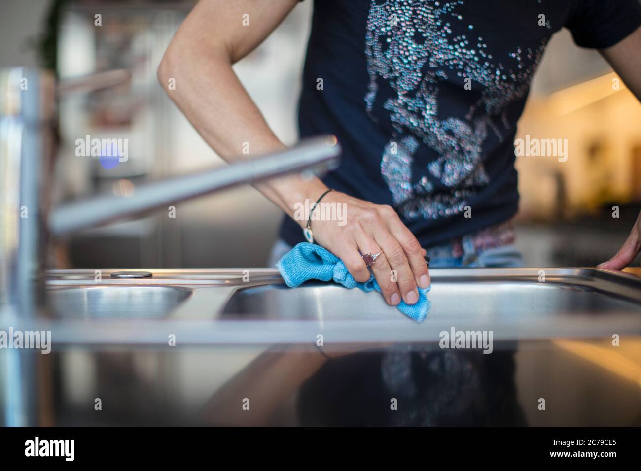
Tell me how long the black cord bracelet at (x=309, y=221) is, end to end.
approx. 62 millimeters
Tell me how long the faucet spout at (x=195, y=185) is, end to end.
approx. 218 millimeters
The black cord bracelet at (x=309, y=221) and the blue jeans at (x=447, y=257): which is further from the camera?
the blue jeans
The faucet spout at (x=195, y=185) vs the blue microfiber cloth at (x=337, y=270), which is nearer the lens?
the faucet spout
